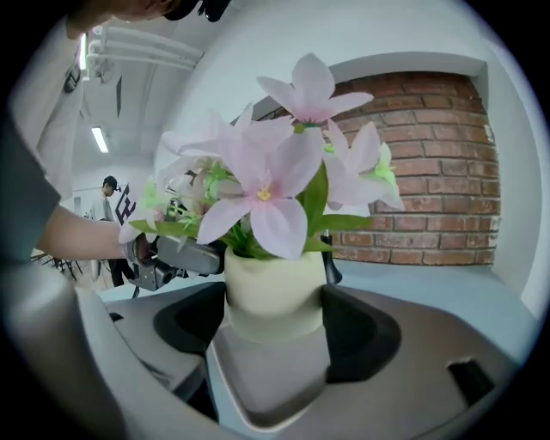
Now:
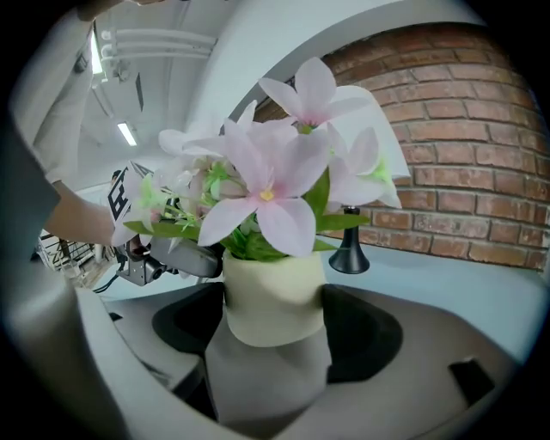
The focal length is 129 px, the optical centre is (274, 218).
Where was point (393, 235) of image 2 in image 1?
[359, 250]
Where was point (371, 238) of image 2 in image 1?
[342, 254]
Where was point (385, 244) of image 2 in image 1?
[353, 258]
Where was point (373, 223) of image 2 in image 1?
[342, 242]
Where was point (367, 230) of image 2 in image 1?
[338, 248]
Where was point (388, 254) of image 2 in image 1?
[356, 266]
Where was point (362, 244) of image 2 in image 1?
[334, 259]
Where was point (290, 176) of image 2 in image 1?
moved
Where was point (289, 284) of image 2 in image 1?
moved
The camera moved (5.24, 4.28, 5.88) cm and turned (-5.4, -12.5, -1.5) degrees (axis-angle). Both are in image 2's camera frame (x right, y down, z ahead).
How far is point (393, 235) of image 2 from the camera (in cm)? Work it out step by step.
In image 1: (359, 250)
Lens distortion: too large to triangulate
Depth by eye ≈ 28.9 cm
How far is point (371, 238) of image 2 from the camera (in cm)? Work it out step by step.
In image 1: (342, 254)
Lens distortion: too large to triangulate
Depth by eye ≈ 34.0 cm
